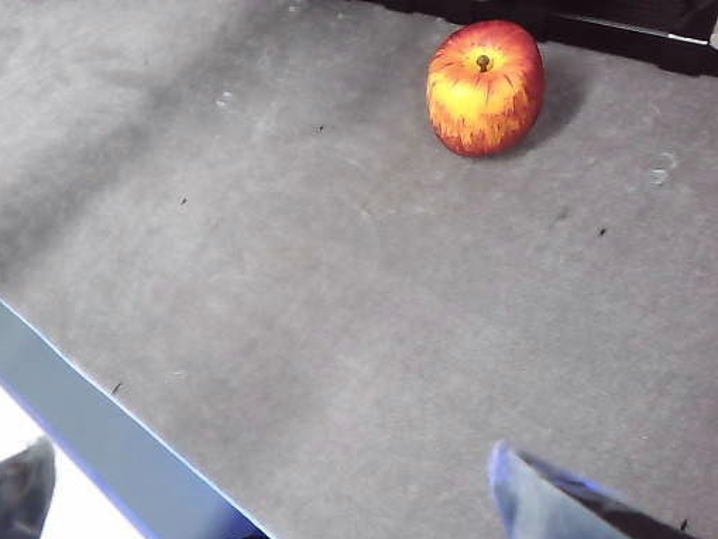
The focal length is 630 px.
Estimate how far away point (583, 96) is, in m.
0.409
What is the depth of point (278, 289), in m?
0.437
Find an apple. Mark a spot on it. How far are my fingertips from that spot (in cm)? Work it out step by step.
Where the fingertips would meet: at (277, 459), depth: about 13.4 cm
Apple: at (485, 86), depth: about 36.5 cm
Forward = object depth - fingertip depth = 36.5 - 13.4 = 23.1 cm
Right of the fingertips: about 11.9 cm
Down from the fingertips: about -16.9 cm
Straight-line distance = sqrt(forward^2 + right^2 + down^2) = sqrt(23.1^2 + 11.9^2 + (-16.9)^2) = 31.0 cm
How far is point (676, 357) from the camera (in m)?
0.328
